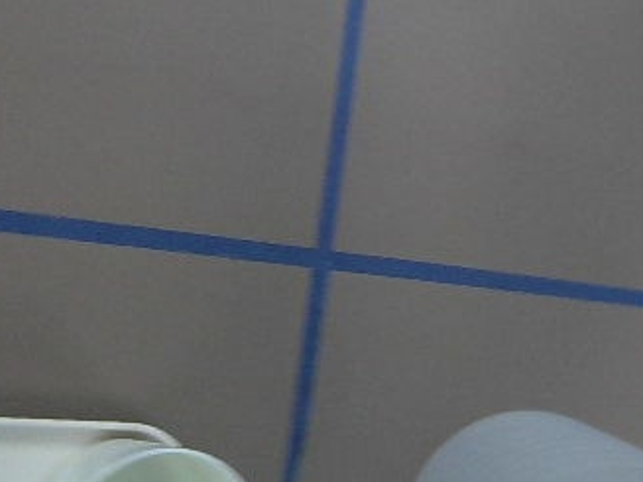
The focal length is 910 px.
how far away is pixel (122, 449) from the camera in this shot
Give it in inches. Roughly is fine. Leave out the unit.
18
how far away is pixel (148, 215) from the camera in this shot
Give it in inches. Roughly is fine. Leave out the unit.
19
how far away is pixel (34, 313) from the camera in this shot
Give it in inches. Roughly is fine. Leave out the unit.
18
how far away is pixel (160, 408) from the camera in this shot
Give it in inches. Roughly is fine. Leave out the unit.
20
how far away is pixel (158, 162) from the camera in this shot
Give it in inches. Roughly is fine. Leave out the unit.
19
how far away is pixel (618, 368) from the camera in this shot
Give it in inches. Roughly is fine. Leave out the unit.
24
